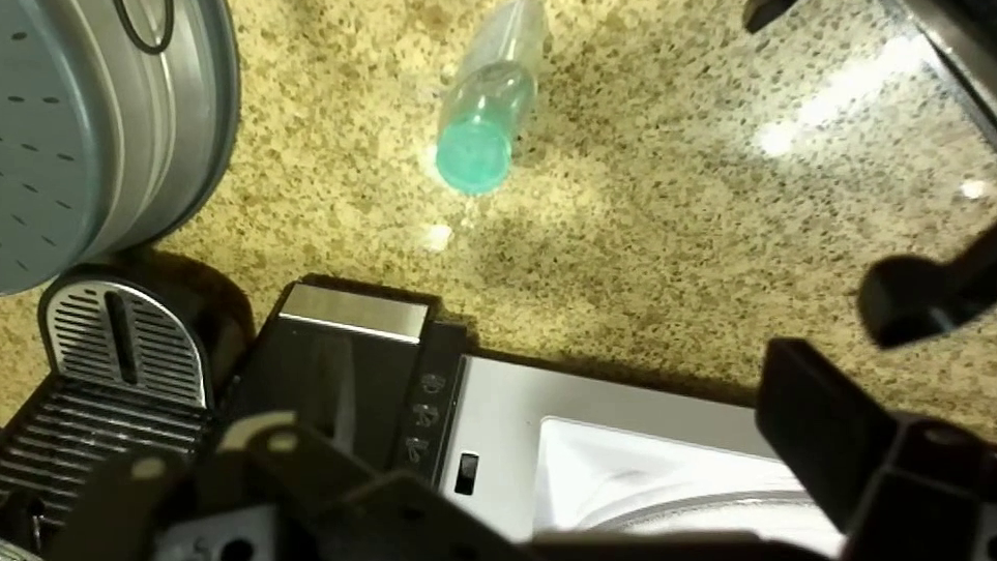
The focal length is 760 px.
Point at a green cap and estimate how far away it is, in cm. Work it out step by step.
Location: (473, 153)
Opposite edges: (467, 194), (480, 114)
Span in pixels = √((480 − 467)² + (194 − 114)²) = 81 px
Physical span ≈ 2.4 cm
Depth = focal length × physical span ÷ span in pixels = 760 × 2.4 ÷ 81 = 22.5 cm
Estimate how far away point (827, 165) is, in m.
0.33
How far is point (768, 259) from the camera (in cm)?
35.9
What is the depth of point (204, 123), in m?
0.35
